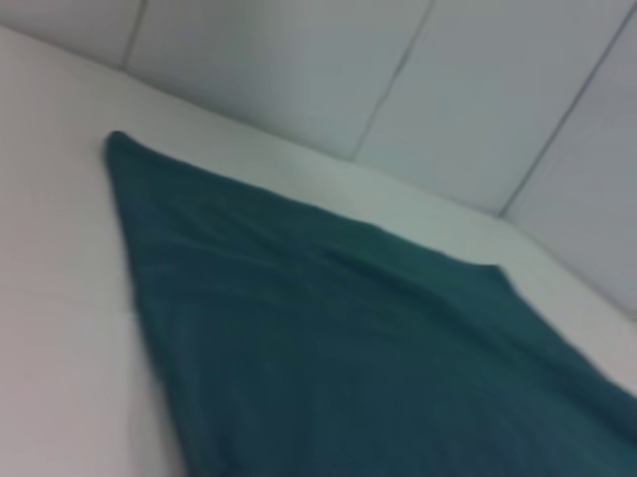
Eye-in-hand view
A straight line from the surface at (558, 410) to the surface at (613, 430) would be six centimetres long.
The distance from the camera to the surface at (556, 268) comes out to one hundred three centimetres.
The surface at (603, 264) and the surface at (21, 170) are ninety centimetres apart.
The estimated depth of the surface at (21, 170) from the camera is forty-four centimetres.
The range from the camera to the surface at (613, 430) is fifty-two centimetres.
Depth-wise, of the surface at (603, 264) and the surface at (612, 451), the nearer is the surface at (612, 451).
